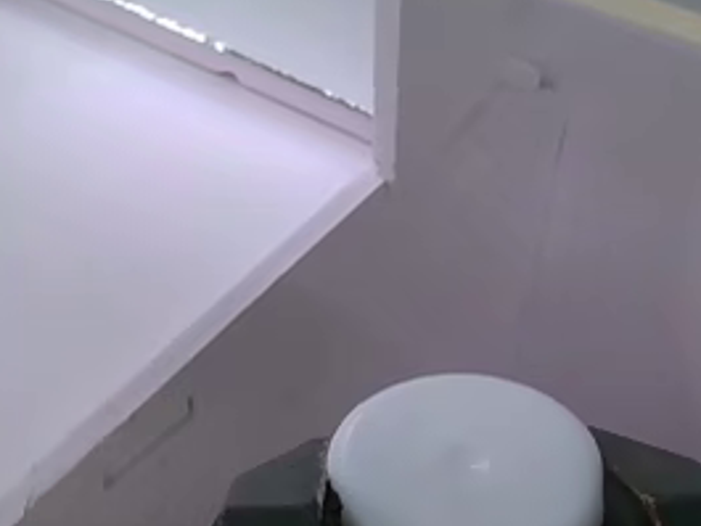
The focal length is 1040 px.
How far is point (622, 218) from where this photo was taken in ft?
0.808

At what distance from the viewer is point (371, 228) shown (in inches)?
7.15

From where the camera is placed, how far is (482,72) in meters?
0.193

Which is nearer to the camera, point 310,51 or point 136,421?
point 136,421

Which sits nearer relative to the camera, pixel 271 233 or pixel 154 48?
pixel 271 233

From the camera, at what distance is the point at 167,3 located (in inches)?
9.26

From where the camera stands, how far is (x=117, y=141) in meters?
0.204

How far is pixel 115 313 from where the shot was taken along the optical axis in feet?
0.538

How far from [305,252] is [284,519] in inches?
3.66

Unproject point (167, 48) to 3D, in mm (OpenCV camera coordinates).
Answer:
(-39, -45, 228)

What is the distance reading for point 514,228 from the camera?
23.4 cm

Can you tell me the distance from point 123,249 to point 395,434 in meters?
0.101

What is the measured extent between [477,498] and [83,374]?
0.288 feet

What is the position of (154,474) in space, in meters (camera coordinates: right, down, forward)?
(-0.029, 0.031, 0.152)

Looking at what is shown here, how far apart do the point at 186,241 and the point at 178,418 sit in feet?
0.121

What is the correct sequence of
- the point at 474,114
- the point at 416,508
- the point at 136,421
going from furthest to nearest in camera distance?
the point at 474,114 > the point at 136,421 > the point at 416,508

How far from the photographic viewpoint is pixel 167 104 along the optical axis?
0.214 m

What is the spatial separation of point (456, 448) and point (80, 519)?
0.247 ft

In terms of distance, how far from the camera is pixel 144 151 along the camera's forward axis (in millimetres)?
200

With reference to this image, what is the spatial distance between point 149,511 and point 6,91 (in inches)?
4.10

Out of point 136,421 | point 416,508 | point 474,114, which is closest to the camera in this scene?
point 416,508

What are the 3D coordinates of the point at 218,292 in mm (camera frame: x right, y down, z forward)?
(-21, 5, 167)
